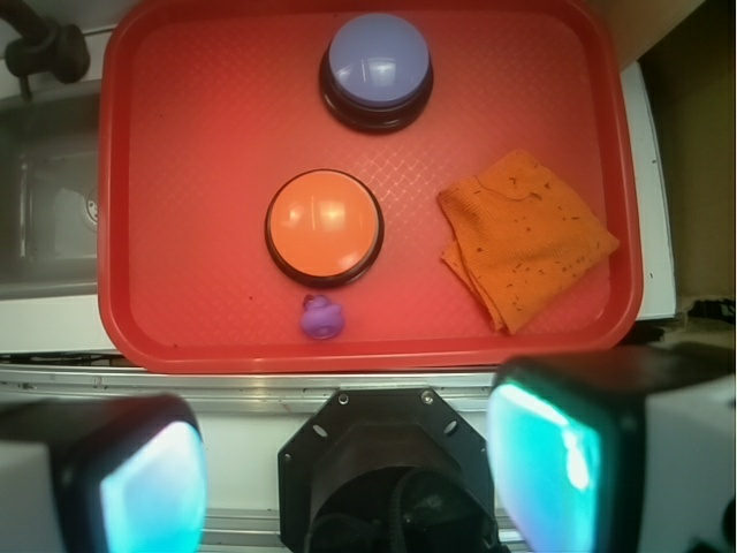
Checking: how far is the purple toy from my camera right now? Reply in plain English. Not visible? Then just say missing.
In this image, the depth of the purple toy is roughly 26.4 centimetres.
At what distance from the camera does the tray seen at (x=128, y=206) appear? Reply in plain English. Not visible? Then just say missing.
The estimated depth of the tray seen at (x=128, y=206) from the camera is 28.2 centimetres.
Where in the image can you see an orange button? Not visible? Then just say missing.
(x=324, y=226)
How far is the spot at (x=468, y=105) located from the spot at (x=134, y=252)? Reply in plain English.
The estimated distance from the spot at (x=134, y=252) to the spot at (x=468, y=105) is 28.3 centimetres.
